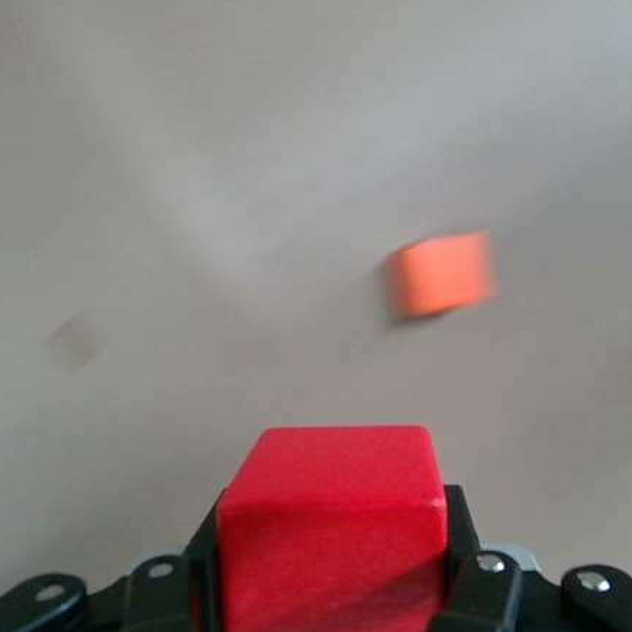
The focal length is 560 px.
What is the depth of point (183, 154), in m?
0.396
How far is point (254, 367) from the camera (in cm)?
41.3
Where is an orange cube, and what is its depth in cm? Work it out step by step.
Location: (442, 273)
Edge pixels: (438, 238), (447, 308)
Size in pixels = √((447 - 438)² + (308 - 238)²) = 71 px
Real size ≈ 5.2 cm
Depth = focal length × real size / size in pixels = 560 × 5.2 / 71 = 41.0 cm
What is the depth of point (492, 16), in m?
0.464
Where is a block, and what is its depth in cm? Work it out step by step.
Location: (334, 512)
Edge pixels: (219, 534), (445, 534)
Size in pixels = 445 - 219 = 226 px
Real size ≈ 4.8 cm
Depth = focal length × real size / size in pixels = 560 × 4.8 / 226 = 11.9 cm
